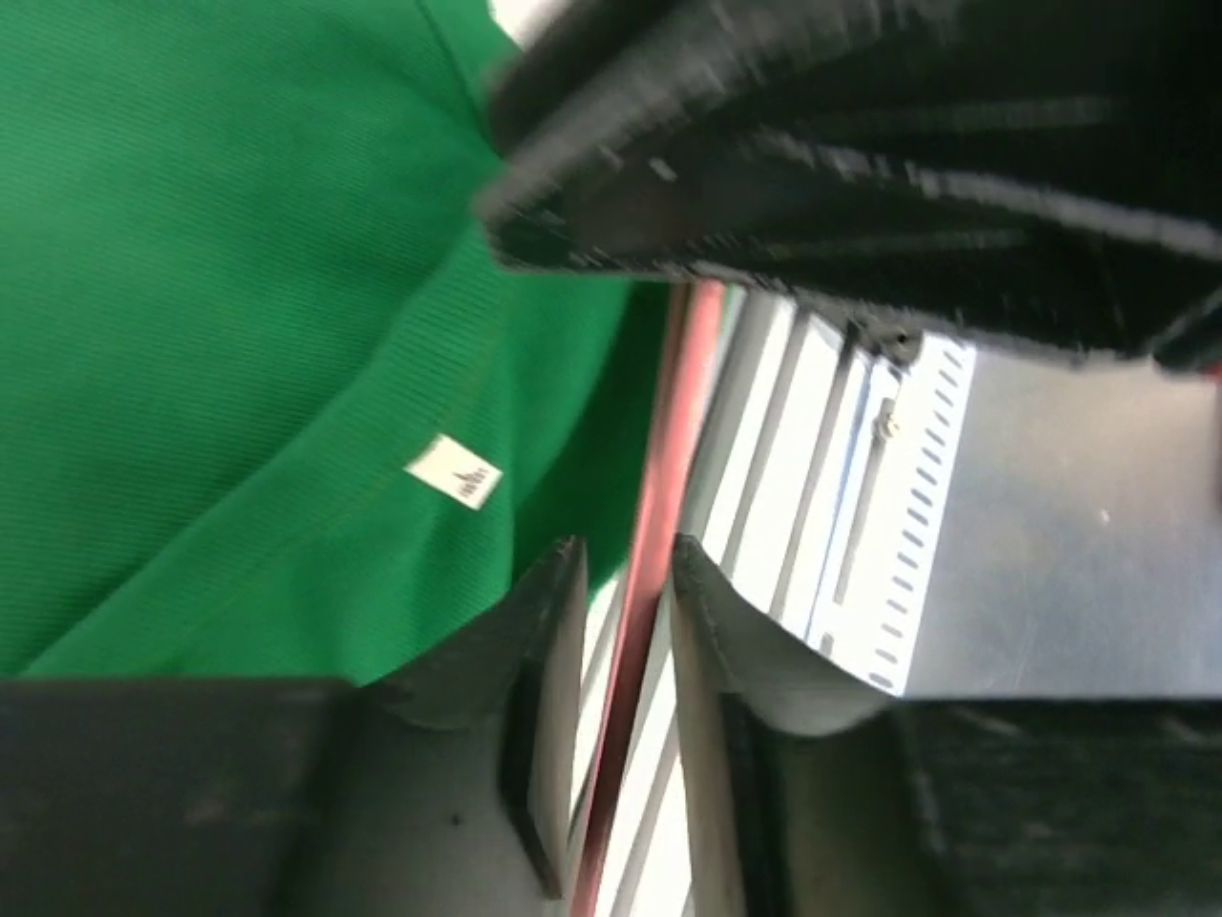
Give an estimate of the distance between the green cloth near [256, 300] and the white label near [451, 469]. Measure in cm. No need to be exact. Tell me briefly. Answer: 6 centimetres
